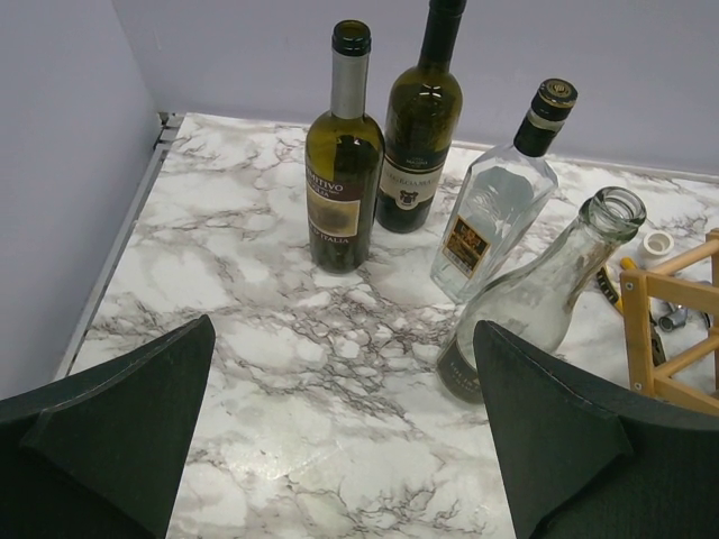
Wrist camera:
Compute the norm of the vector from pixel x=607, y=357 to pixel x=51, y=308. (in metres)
Looks like 0.638 m.

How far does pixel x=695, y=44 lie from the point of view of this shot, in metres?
About 0.532 m.

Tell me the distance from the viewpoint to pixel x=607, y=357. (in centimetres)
It's roughly 51.9 cm from the lens.

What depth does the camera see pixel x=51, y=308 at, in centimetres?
Close to 48.0 cm.

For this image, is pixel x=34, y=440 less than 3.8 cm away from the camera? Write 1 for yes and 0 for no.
0

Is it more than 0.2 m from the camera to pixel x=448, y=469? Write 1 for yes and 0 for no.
1

